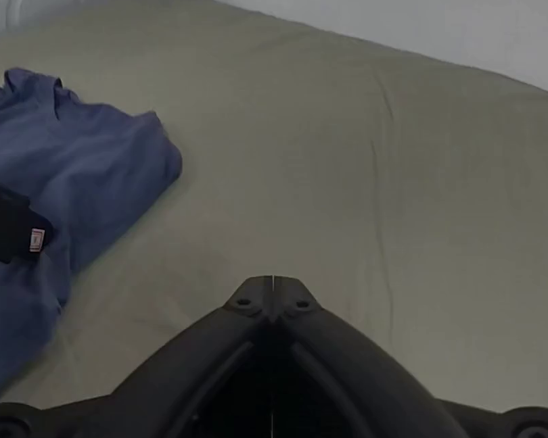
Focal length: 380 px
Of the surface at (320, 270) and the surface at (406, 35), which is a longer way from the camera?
surface at (406, 35)
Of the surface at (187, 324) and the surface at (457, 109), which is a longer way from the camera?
surface at (457, 109)
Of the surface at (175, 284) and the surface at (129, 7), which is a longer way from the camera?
surface at (129, 7)
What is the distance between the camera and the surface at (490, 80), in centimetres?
72.5
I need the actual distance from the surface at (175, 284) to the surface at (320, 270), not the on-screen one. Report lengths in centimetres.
12.0
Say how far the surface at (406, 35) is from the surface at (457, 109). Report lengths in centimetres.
38.7
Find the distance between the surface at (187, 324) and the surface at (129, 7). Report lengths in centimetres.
83.7
